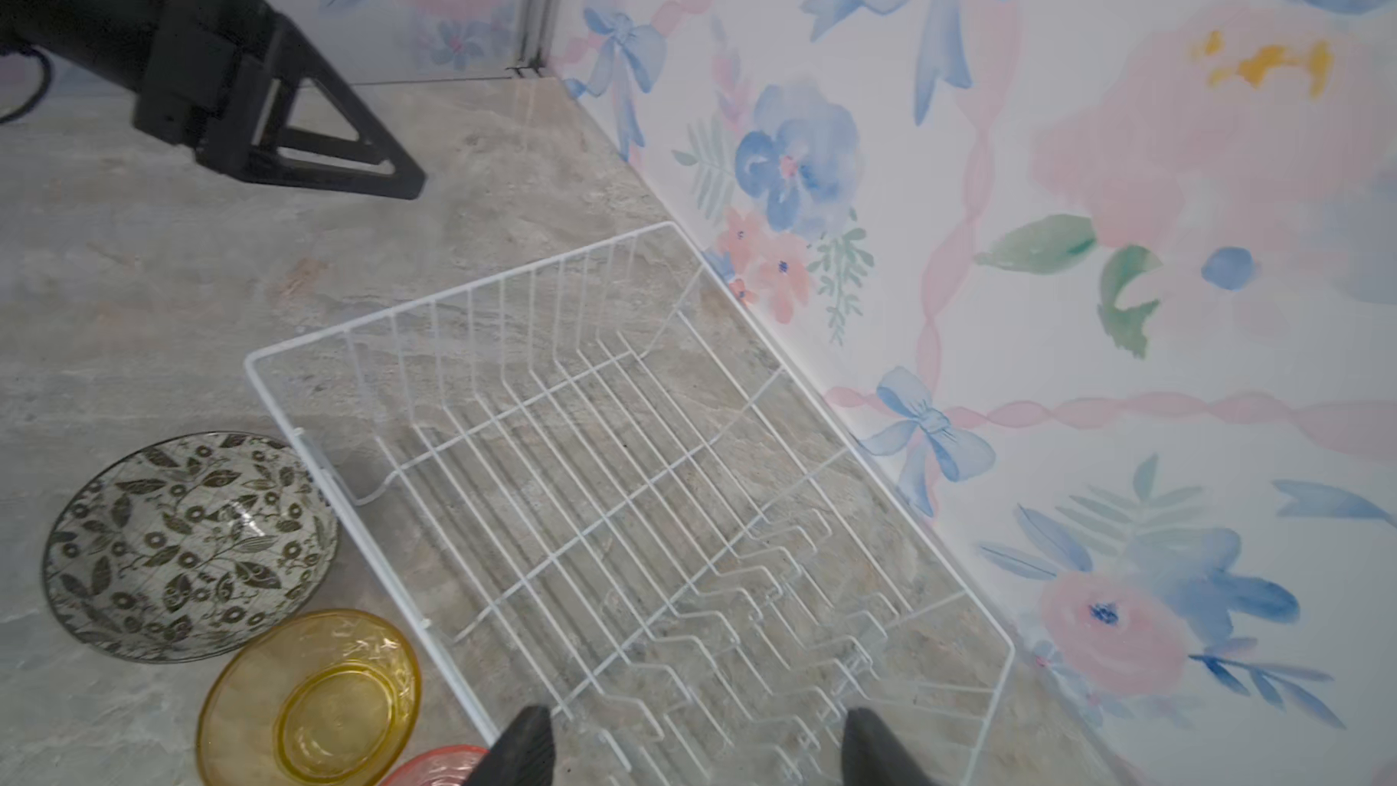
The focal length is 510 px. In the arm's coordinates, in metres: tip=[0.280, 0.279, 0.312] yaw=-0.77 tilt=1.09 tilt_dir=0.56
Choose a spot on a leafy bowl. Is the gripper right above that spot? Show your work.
Leafy bowl: pixel (186, 544)
Going straight down, the gripper lands at: (484, 778)
Gap right in the image ≈ -0.191 m
Gap up in the image ≈ 0.110 m
Image right, in the arm's axes = (cos(yaw), sin(yaw)) = (cos(-0.77), sin(-0.77)) = (0.718, -0.696)
Image up, in the arm's axes = (-sin(yaw), cos(yaw)) = (0.696, 0.718)
Move = gap right * image right + gap up * image up = -0.191 * (0.718, -0.696) + 0.110 * (0.696, 0.718) = (-0.061, 0.212) m
Goal = tip + move = (0.280, 0.279) + (-0.061, 0.212) = (0.219, 0.491) m
Length of the move = sqrt((-0.061)^2 + 0.212^2) = 0.221 m
Lined up (within 0.02 m)? 0.221 >= 0.02, so no
